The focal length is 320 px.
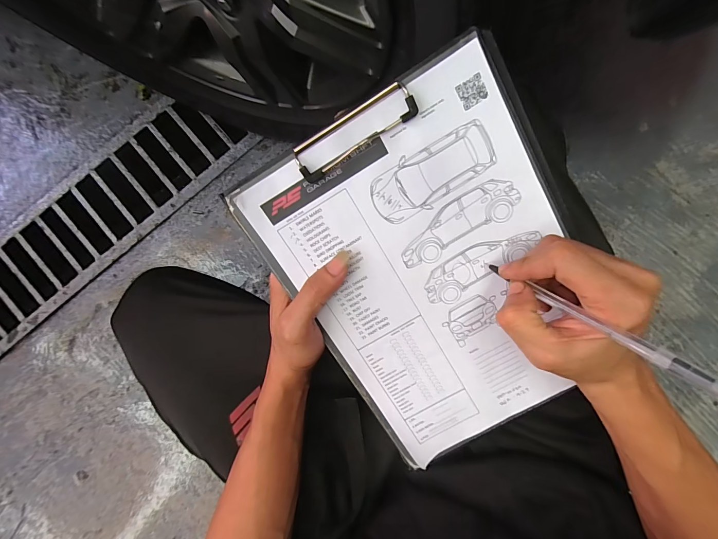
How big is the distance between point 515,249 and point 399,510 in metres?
0.264

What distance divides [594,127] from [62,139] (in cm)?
110.7

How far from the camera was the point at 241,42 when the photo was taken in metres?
0.430

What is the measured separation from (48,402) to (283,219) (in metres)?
0.767

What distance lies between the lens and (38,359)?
657 mm

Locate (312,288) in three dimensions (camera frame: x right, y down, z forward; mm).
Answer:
(-36, 15, 254)

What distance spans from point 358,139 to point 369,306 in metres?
0.135

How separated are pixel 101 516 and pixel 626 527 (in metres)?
0.871

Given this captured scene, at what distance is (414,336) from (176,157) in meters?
0.651

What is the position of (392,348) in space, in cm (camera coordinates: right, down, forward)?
(3.0, 7.1, 28.9)

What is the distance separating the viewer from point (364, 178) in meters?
0.255

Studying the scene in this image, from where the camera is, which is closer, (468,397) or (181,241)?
(468,397)

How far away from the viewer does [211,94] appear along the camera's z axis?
0.572 metres

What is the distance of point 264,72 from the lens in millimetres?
461

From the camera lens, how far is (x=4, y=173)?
0.685m

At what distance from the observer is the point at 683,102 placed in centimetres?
64.9

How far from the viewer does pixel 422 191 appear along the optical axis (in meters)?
0.256

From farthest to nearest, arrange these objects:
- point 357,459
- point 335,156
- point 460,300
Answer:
point 357,459
point 460,300
point 335,156

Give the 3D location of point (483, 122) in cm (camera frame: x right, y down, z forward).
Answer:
(9.4, -11.1, 24.3)

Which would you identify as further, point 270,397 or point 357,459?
point 357,459

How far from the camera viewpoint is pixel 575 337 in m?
0.213

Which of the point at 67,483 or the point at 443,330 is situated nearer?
the point at 443,330

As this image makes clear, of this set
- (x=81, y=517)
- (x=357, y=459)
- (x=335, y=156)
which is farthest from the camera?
(x=81, y=517)
